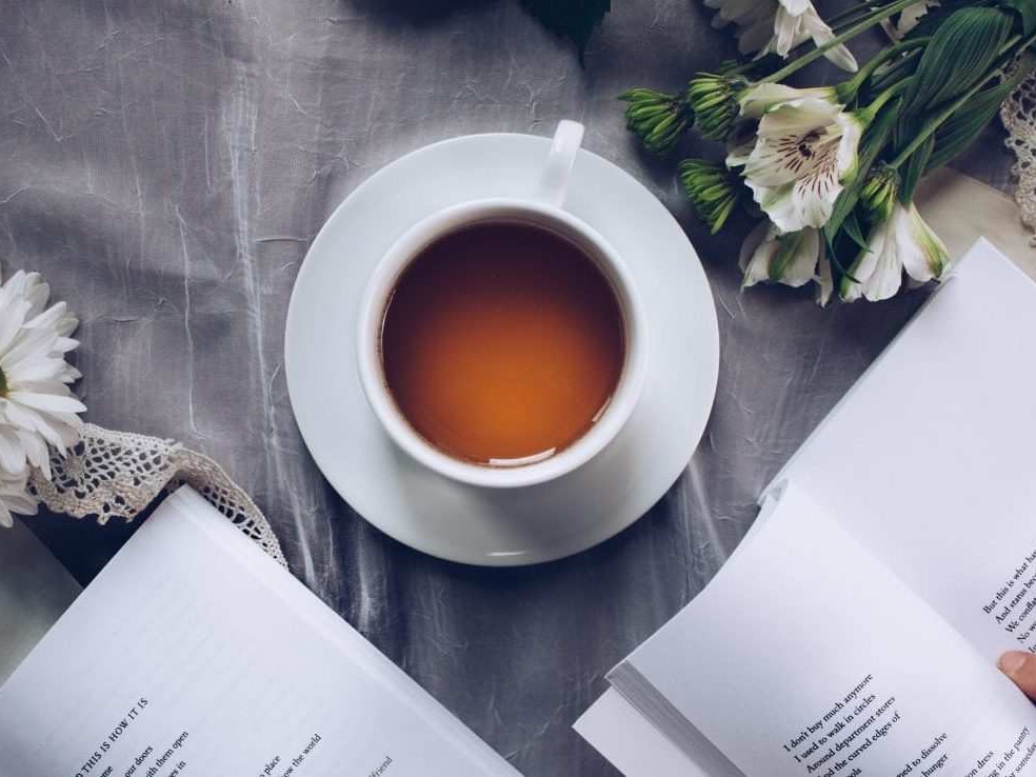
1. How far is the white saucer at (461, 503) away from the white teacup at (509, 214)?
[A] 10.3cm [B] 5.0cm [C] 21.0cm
A
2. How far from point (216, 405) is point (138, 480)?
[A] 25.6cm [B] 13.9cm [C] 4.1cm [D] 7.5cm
C
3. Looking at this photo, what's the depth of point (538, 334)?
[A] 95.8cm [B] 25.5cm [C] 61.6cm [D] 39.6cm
D
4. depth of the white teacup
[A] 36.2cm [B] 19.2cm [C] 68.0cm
A
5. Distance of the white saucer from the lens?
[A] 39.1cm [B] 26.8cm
A
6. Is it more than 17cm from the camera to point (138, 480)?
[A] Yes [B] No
A
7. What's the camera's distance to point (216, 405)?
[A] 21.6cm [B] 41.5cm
B
